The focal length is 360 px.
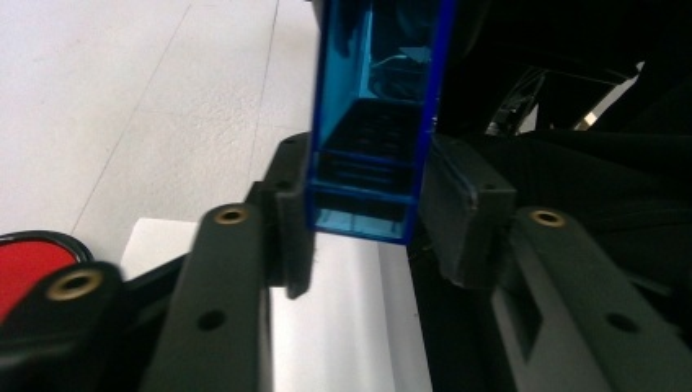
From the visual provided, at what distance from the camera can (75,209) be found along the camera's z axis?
207mm

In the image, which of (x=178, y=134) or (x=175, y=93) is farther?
(x=175, y=93)

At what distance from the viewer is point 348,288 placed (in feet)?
0.688

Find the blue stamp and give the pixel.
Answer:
(371, 123)

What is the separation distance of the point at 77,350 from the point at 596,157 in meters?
0.333

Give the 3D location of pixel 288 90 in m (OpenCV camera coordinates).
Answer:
(-0.053, -0.096, 0.323)

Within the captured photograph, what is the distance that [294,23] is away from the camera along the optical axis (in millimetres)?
403

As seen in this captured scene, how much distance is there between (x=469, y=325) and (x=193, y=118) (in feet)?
0.810

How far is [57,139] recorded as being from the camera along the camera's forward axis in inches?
9.28

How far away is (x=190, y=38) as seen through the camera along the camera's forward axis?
0.342 meters

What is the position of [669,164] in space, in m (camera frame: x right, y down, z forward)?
(0.219, -0.022, 0.237)

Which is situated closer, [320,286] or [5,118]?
[320,286]

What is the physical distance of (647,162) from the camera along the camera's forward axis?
0.250 metres

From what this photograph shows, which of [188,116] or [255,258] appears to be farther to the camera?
[188,116]

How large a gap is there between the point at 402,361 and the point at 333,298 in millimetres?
50

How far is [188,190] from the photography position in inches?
9.12

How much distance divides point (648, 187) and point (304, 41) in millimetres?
333

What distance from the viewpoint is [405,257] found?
0.234m
